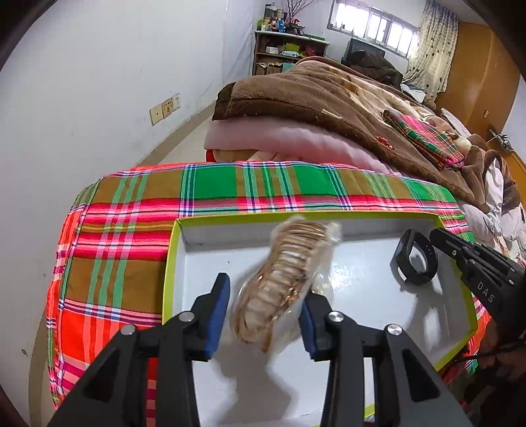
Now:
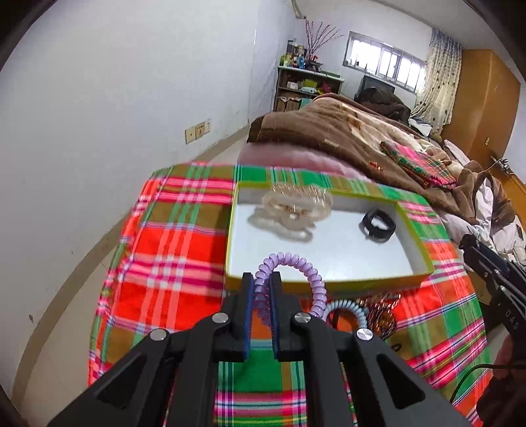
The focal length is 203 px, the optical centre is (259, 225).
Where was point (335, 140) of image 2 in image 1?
[335, 110]
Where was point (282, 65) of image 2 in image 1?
[259, 29]
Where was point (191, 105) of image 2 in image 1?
[154, 82]
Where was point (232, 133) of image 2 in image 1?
[206, 106]
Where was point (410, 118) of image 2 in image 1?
[402, 84]
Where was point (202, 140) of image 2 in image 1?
[171, 118]
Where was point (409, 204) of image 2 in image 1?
[439, 205]
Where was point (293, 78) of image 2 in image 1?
[273, 42]
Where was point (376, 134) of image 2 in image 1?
[375, 101]
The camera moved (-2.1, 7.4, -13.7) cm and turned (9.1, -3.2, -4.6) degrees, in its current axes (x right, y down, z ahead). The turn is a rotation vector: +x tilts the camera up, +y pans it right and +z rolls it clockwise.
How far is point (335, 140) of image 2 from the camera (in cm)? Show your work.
In image 1: (335, 110)
Lens distortion: too large to triangulate
Depth ≈ 49.9 cm
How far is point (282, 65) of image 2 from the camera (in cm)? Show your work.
In image 1: (259, 29)
Lens distortion: too large to triangulate
Depth ≈ 171.3 cm
